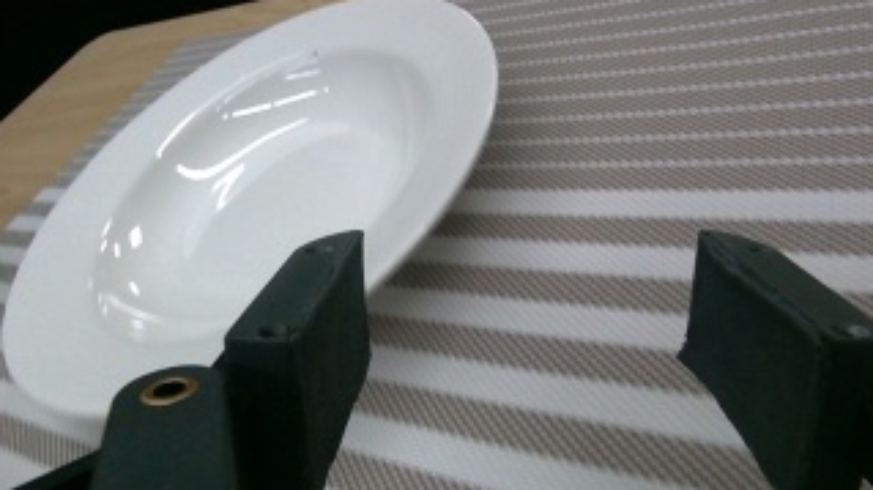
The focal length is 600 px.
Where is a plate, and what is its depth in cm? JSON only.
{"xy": [310, 140], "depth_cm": 28.0}
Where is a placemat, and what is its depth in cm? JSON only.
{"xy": [710, 94], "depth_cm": 21.2}
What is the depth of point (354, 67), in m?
0.272
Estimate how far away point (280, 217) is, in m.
0.259
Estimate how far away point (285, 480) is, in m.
0.073
